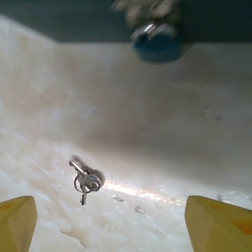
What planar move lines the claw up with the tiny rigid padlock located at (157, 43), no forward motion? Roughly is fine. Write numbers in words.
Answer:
twenty-three millimetres to the right; sixty-six millimetres up
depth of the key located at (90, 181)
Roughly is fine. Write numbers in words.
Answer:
one hundred fifty-four millimetres
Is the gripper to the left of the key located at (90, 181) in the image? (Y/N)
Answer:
N
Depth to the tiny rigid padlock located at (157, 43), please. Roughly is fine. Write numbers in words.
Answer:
one hundred two millimetres
